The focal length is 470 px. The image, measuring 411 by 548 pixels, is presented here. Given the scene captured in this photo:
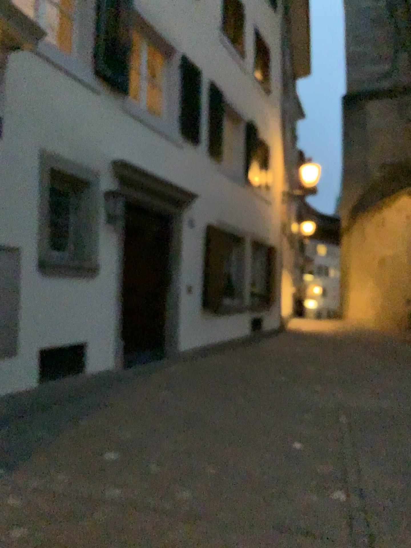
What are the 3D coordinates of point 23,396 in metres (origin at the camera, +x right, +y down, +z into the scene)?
(-1.76, 1.24, 4.53)

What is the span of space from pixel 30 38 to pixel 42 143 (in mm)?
1649

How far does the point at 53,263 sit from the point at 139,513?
113 inches

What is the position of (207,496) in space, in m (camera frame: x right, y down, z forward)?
(0.02, 1.44, 2.95)

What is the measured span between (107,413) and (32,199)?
7.21 ft

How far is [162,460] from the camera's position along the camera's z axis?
11.4 ft

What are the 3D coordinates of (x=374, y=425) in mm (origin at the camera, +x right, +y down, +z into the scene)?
(1641, 1525, 4508)

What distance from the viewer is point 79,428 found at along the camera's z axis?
4.05 meters

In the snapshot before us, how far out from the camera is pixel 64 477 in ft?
10.2

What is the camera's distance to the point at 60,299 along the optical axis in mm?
4957

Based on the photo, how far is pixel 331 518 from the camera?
2768 mm

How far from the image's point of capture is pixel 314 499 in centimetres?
300

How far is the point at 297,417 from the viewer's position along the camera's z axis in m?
4.73

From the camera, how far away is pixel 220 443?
12.8 feet

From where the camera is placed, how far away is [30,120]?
450cm
